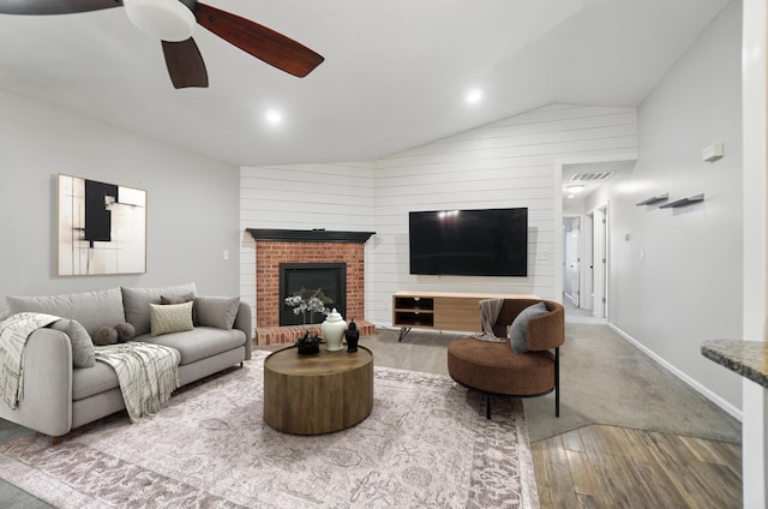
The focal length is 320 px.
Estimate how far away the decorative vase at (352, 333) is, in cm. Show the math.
Edges: (352, 318), (352, 352)
Physical size ≈ 26.6 cm
Apparent size = 352 - 318 = 34 px
Distance = focal length × physical size / apparent size = 320 × 26.6 / 34 = 250.4 cm
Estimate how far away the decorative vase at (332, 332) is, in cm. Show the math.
Edges: (335, 308), (327, 350)
Physical size ≈ 34.1 cm
Apparent size = √((335 - 327)² + (350 - 308)²) = 43 px
Distance = focal length × physical size / apparent size = 320 × 34.1 / 43 = 253.8 cm
